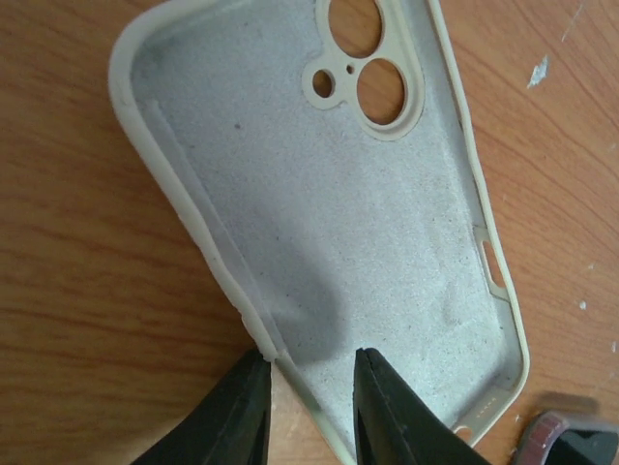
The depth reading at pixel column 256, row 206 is 8.8 cm.
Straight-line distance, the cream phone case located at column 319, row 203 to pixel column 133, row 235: 4.3 cm.
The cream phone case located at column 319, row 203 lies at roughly 9.5 cm from the camera.
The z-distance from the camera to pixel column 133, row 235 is 7.7 cm.
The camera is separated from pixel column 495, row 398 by 14.4 cm.
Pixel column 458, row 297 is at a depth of 12.6 cm.
